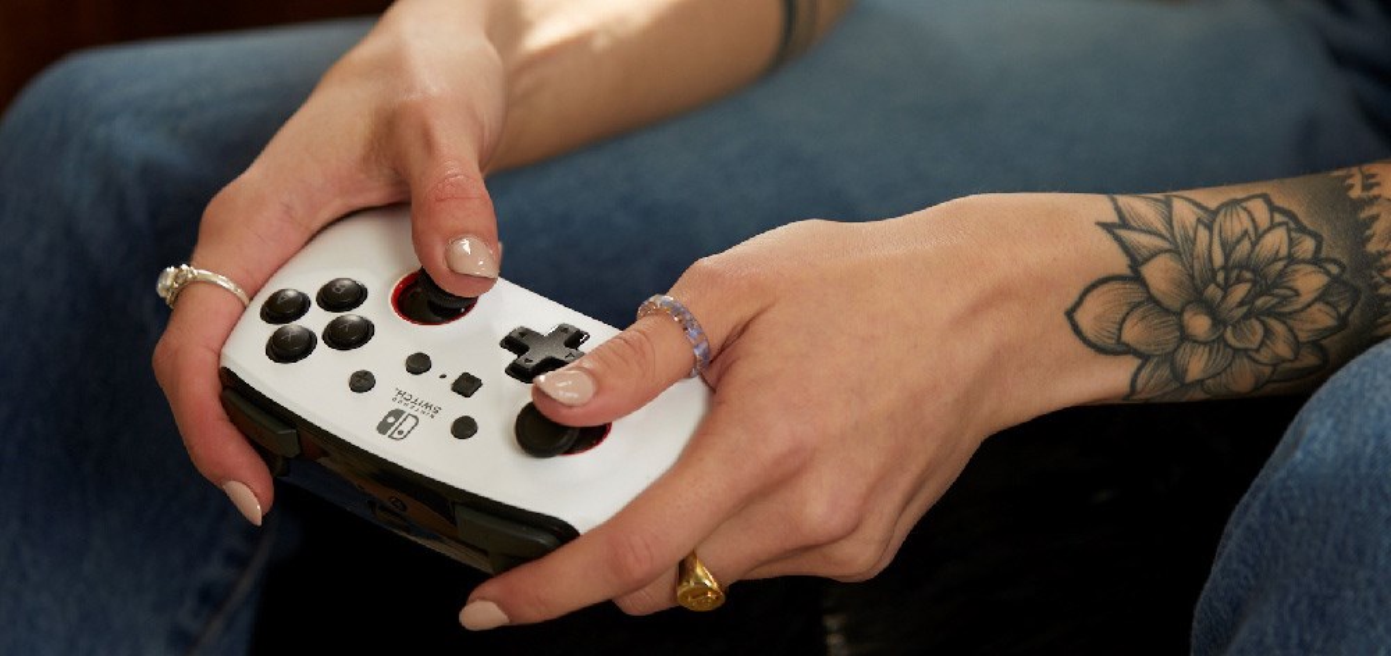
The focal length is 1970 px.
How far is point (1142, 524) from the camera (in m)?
0.618
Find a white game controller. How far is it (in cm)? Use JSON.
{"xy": [434, 399], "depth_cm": 48.5}
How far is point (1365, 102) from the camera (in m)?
0.684
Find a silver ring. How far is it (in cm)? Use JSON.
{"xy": [192, 275], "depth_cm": 51.3}
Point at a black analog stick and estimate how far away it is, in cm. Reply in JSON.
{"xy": [552, 435], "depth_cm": 46.5}
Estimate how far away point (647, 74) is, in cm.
62.9
